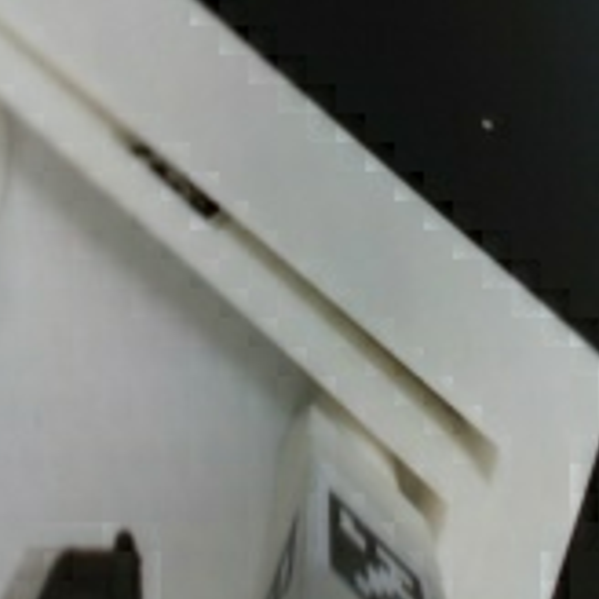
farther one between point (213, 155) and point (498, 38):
Point (498, 38).
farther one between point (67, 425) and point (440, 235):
Point (67, 425).
